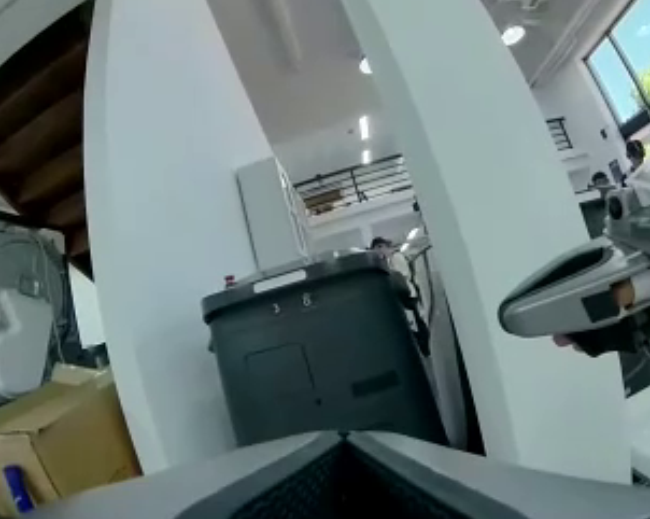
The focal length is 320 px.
is the camera less than 800 centimeters away from pixel (x=298, y=143)
Answer yes or no.

yes

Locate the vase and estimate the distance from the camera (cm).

This photo doesn't show any vase.

Find a dark grey bin and give the pixel.

(x=323, y=356)

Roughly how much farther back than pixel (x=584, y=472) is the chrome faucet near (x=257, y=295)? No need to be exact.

This image doesn't seem to have a chrome faucet in it.

Pixel (x=216, y=242) from pixel (x=100, y=184), distance? No need to be exact.

Around 66 centimeters.

